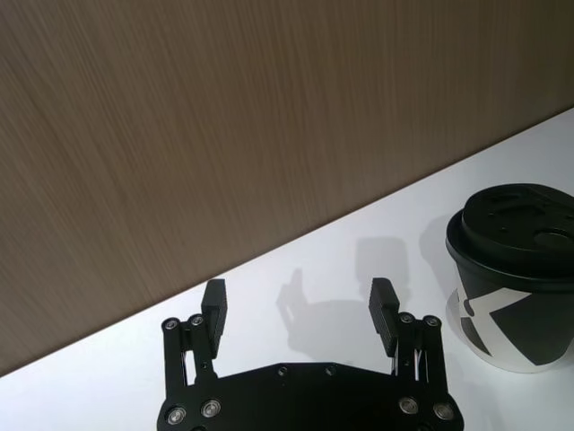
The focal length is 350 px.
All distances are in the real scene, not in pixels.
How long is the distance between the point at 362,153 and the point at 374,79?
3.37 inches

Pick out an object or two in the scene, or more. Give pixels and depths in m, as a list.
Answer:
- cup [516, 275]: 0.186 m

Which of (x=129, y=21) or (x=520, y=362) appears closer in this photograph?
(x=520, y=362)

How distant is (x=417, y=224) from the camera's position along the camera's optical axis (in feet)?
1.328

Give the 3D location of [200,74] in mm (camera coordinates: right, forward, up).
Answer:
(-76, 313, 127)

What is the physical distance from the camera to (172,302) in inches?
15.05

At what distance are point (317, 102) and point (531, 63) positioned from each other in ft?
1.210

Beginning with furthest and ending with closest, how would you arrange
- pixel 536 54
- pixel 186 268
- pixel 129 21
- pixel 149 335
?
pixel 536 54 → pixel 186 268 → pixel 149 335 → pixel 129 21

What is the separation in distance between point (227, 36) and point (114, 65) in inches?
3.88

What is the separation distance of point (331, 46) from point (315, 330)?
0.915ft

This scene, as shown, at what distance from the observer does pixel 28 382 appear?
32.2cm

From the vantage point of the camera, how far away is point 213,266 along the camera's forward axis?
15.78 inches

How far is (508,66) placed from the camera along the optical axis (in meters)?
0.495

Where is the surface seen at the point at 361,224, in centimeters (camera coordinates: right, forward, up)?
(9.1, 42.7, -0.9)

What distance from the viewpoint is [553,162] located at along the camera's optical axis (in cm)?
46.1

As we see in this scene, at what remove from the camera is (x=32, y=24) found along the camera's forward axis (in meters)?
0.248

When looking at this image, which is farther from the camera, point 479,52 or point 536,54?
point 536,54

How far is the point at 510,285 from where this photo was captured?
0.190 m
